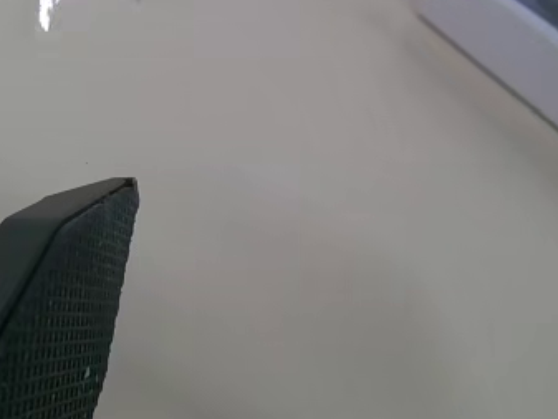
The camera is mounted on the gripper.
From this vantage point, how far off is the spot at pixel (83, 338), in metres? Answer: 0.082 m
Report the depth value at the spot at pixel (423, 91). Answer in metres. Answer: 0.240 m
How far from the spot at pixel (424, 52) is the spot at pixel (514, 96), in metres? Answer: 0.039 m
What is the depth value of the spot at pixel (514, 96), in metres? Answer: 0.249 m
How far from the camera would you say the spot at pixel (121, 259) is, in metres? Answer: 0.098 m
